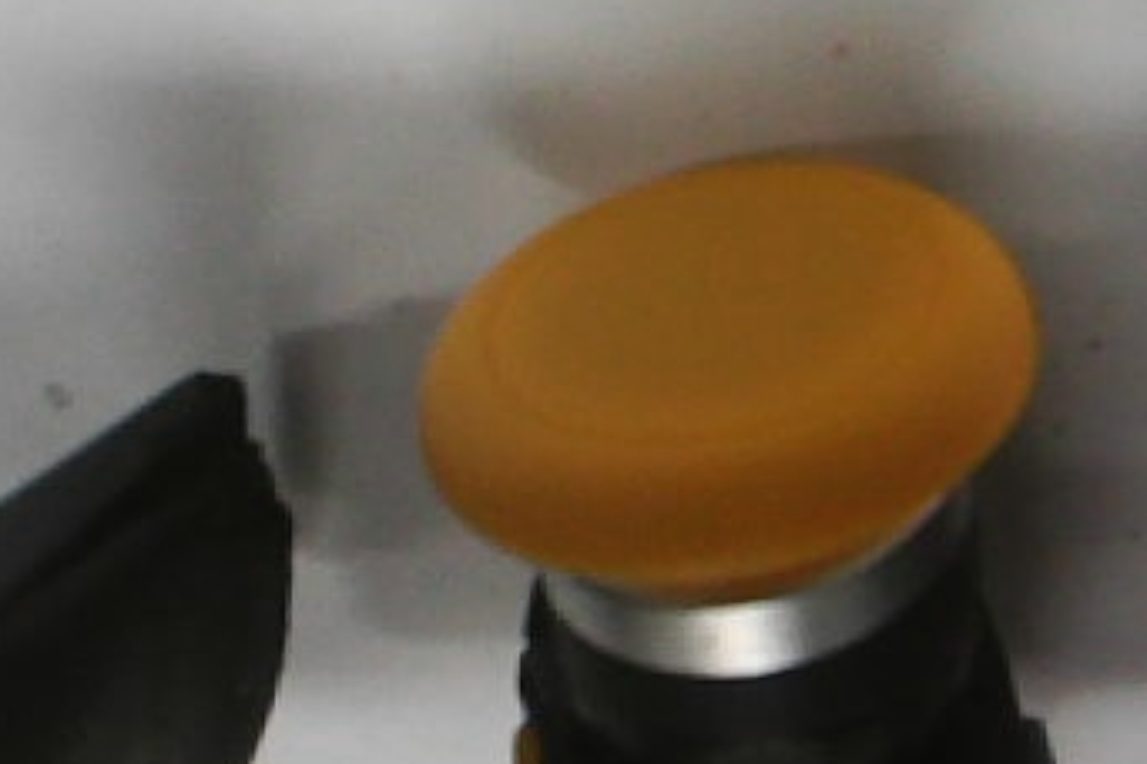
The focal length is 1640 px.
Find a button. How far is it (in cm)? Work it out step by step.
Pixel: (722, 383)
Opposite edges: (453, 508), (1004, 254)
Apparent span = √((1004 − 453)² + (508 − 254)²) = 607 px
Physical span ≈ 3.6 cm
Depth = focal length × physical span ÷ apparent span = 1640 × 3.6 ÷ 607 = 9.7 cm
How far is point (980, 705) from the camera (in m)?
0.107
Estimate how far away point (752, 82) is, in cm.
11.3
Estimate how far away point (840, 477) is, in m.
0.089
